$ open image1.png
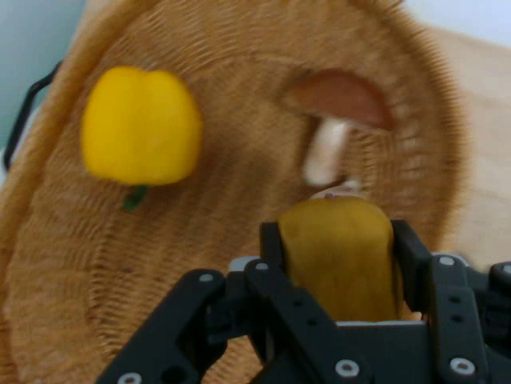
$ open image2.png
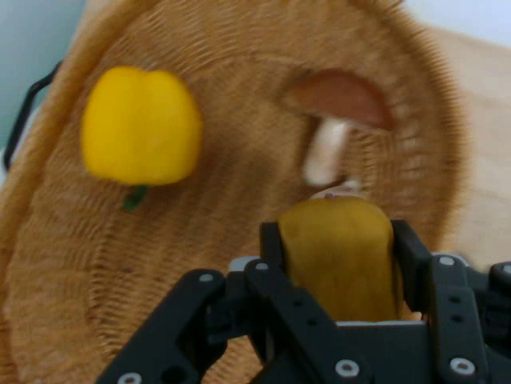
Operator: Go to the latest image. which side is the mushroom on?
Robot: right
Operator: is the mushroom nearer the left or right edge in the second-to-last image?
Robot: right
